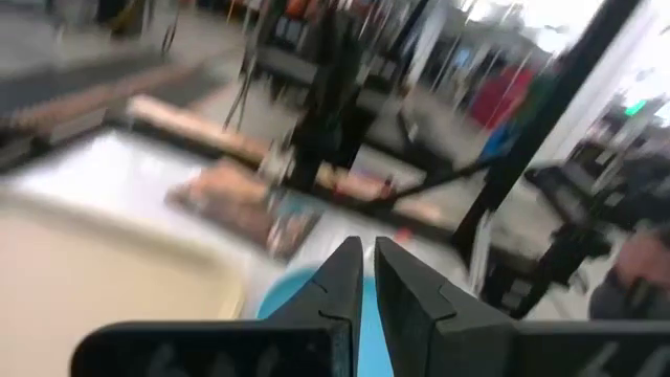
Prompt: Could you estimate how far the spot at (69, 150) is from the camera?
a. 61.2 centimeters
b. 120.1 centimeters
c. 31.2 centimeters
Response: a

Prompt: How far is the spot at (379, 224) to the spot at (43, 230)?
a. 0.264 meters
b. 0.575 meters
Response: b

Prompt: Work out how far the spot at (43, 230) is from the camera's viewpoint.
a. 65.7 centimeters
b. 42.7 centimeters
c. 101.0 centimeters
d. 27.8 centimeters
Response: b

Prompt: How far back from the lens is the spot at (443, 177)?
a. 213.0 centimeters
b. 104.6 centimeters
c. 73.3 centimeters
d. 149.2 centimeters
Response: c

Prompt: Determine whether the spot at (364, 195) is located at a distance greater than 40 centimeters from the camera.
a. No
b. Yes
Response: b

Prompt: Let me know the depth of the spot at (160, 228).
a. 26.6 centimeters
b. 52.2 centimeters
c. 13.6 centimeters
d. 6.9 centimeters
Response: b

